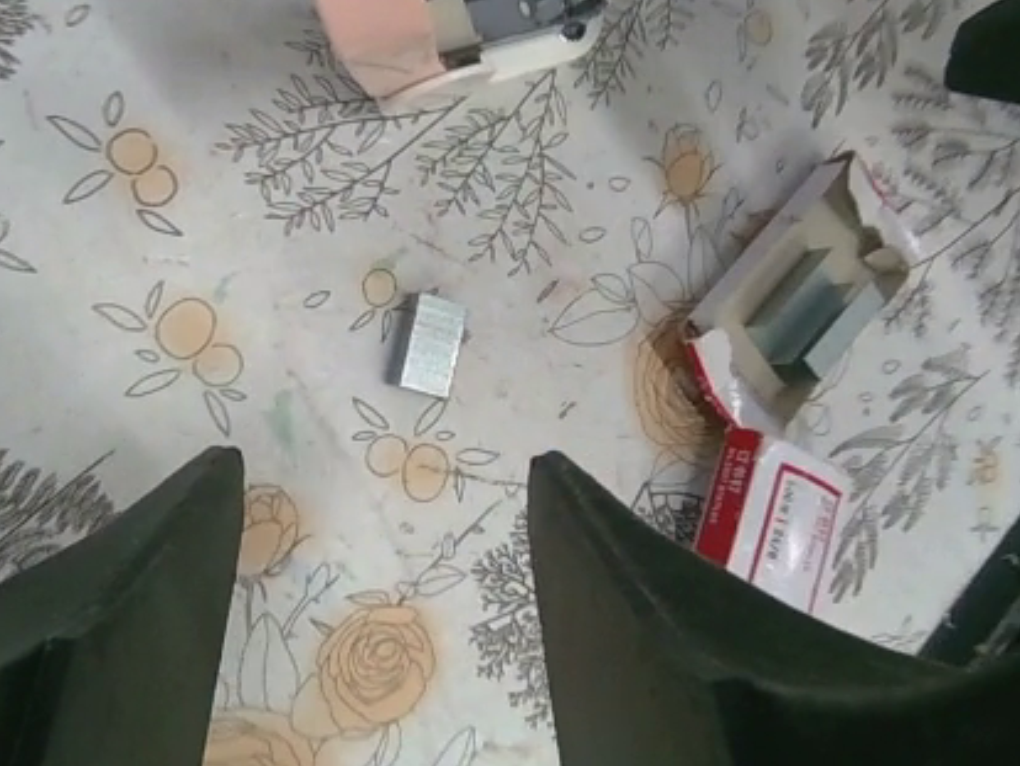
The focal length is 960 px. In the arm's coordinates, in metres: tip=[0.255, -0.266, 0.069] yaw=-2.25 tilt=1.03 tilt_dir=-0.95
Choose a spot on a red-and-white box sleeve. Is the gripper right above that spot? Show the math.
Red-and-white box sleeve: at (774, 503)
Spot straight below the gripper: (276, 462)
Offset right in the image ≈ 0.116 m
Offset up in the image ≈ -0.010 m
Image right, in the arm's axes = (cos(yaw), sin(yaw)) = (cos(-2.25), sin(-2.25)) = (-0.628, -0.778)
Image up, in the arm's axes = (-sin(yaw), cos(yaw)) = (0.778, -0.628)
Move = offset right · image right + offset up · image up = 0.116 · (-0.628, -0.778) + (-0.010) · (0.778, -0.628) = (-0.081, -0.084) m
Target = tip + move = (0.255, -0.266) + (-0.081, -0.084) = (0.174, -0.350) m
Distance to move = √((-0.081)² + (-0.084)²) = 0.117 m
Lined up (within 0.02 m)? 0.117 ≥ 0.02, so no
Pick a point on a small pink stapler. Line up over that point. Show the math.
Small pink stapler: at (425, 28)
Spot straight below the gripper: (276, 462)
Offset right in the image ≈ 0.003 m
Offset up in the image ≈ 0.068 m
Image right, in the arm's axes = (cos(yaw), sin(yaw)) = (cos(-2.25), sin(-2.25)) = (-0.628, -0.778)
Image up, in the arm's axes = (-sin(yaw), cos(yaw)) = (0.778, -0.628)
Move = offset right · image right + offset up · image up = 0.003 · (-0.628, -0.778) + 0.068 · (0.778, -0.628) = (0.051, -0.045) m
Target = tip + move = (0.255, -0.266) + (0.051, -0.045) = (0.306, -0.311) m
Distance to move = √(0.051² + (-0.045)²) = 0.068 m
Lined up already (within 0.02 m)? 0.068 ≥ 0.02, so no
